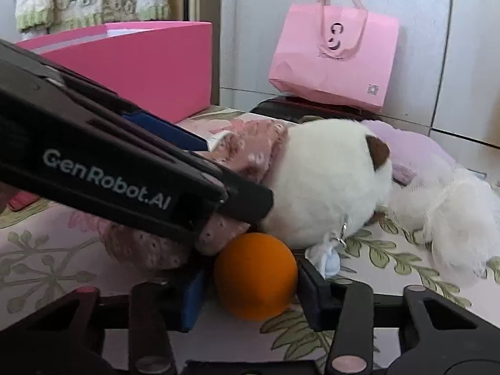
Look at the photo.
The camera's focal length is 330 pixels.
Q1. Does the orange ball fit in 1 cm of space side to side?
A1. No.

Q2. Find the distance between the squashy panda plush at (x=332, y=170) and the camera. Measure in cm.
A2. 16.3 cm.

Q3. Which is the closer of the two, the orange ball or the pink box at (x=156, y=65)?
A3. The orange ball.

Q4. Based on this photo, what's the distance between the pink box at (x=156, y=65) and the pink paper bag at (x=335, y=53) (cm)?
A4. 61.7 cm.

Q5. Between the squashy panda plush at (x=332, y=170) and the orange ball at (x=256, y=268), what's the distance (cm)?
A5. 6.9 cm.

